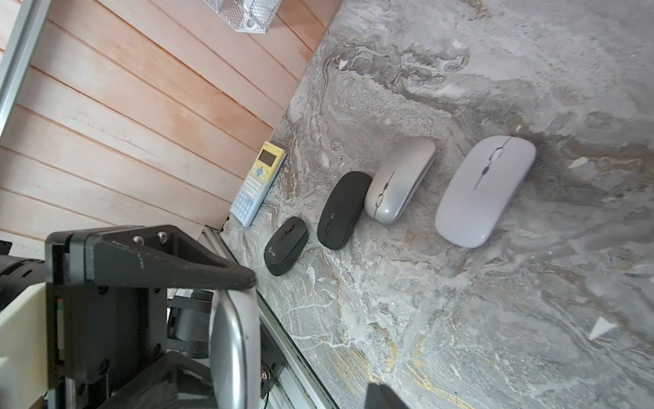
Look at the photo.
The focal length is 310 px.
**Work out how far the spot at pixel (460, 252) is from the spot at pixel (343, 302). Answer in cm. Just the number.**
15.2

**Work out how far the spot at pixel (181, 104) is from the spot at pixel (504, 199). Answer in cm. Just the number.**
56.6

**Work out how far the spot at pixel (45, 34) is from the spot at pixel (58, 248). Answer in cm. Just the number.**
52.5

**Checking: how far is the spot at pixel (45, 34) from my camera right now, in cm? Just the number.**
43.7

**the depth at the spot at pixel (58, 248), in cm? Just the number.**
12.8

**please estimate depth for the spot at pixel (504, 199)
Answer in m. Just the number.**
0.325

